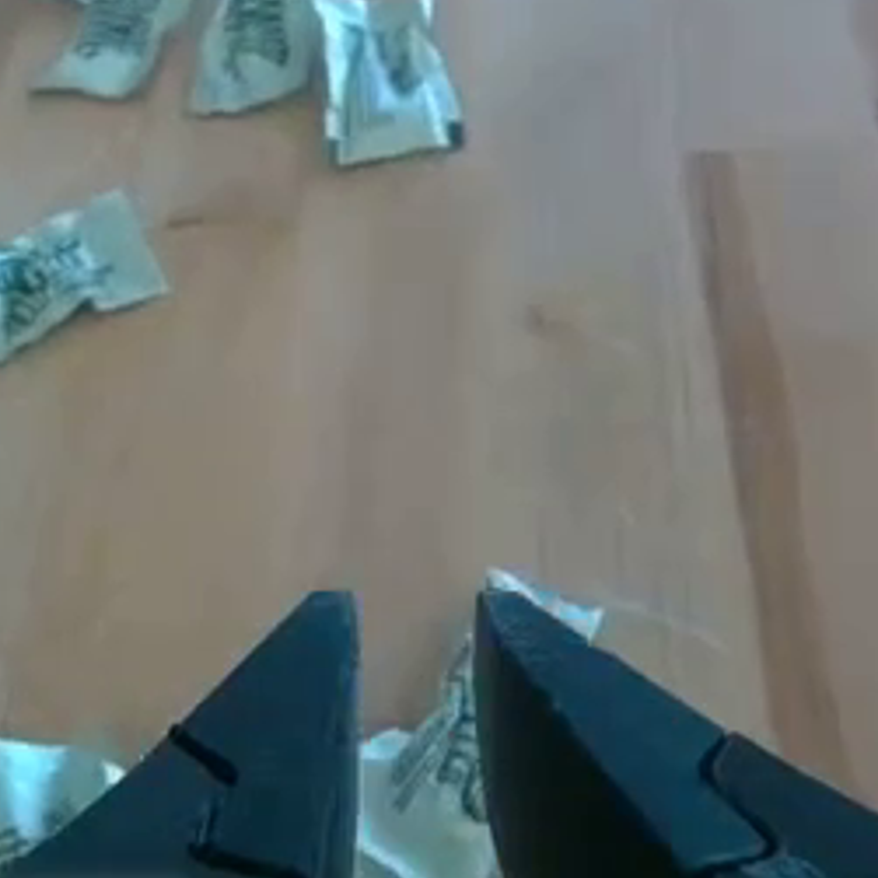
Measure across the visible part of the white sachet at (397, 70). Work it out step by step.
Physical size ~ 3.0 cm
Edge pixels: (327, 77), (446, 66)
Size in pixels = sqrt((446 - 327)**2 + (77 - 66)**2) = 120 px
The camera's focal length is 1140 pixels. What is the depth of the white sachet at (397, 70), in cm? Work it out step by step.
Depth = focal length * physical size / size in pixels = 1140 * 3.0 / 120 = 28.5 cm
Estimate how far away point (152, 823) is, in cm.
6.3
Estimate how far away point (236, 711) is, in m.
0.08
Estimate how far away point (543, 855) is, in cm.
8.6
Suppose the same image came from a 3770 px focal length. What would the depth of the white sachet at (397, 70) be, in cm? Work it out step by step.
Depth = focal length * physical size / size in pixels = 3770 * 3.0 / 120 = 94.2 cm
